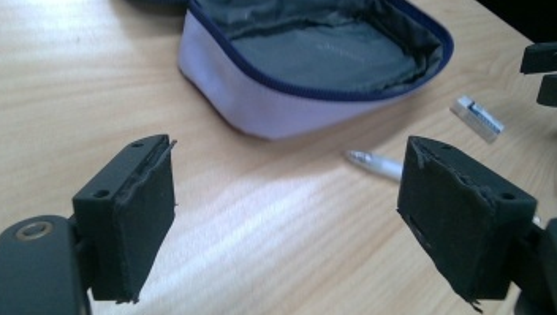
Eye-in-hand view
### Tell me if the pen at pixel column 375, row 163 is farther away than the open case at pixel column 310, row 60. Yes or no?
No.

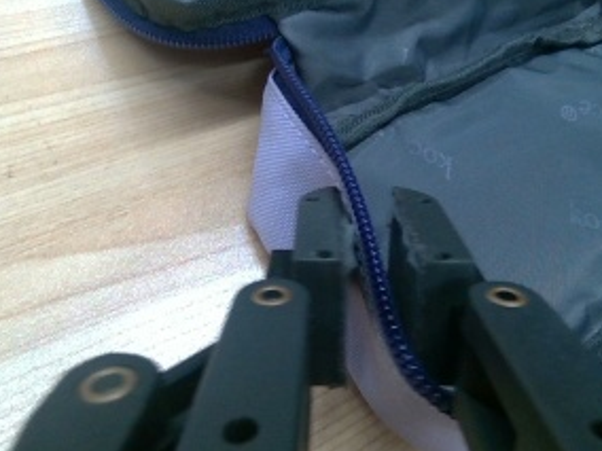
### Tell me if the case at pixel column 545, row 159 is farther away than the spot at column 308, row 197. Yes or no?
Yes.

